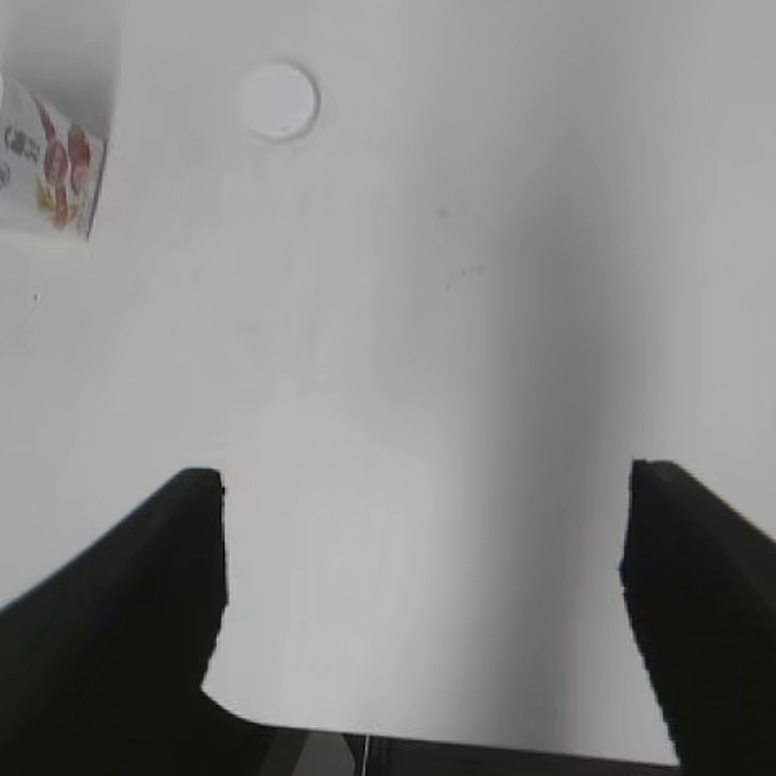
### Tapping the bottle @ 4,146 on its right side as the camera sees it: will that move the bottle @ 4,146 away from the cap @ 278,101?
yes

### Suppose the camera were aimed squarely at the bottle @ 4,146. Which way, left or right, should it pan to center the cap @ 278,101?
right

